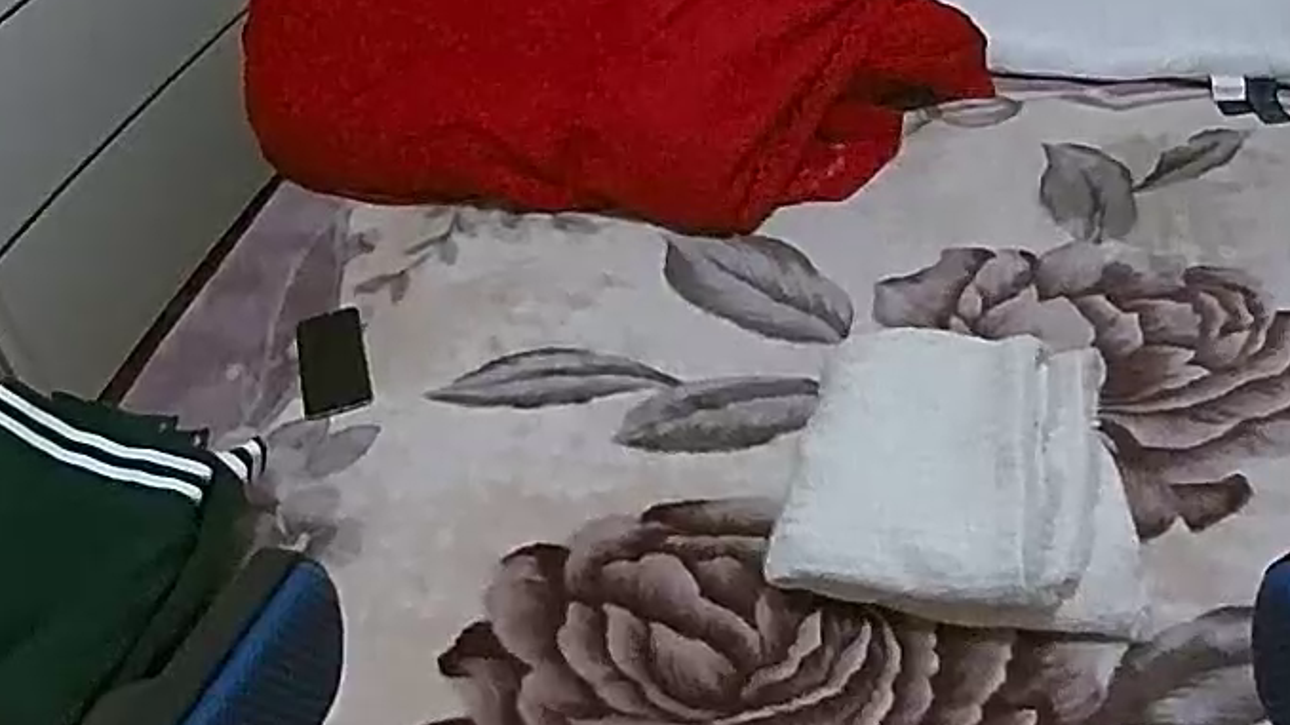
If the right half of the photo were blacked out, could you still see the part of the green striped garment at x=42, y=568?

yes

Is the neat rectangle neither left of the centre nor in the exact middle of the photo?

yes

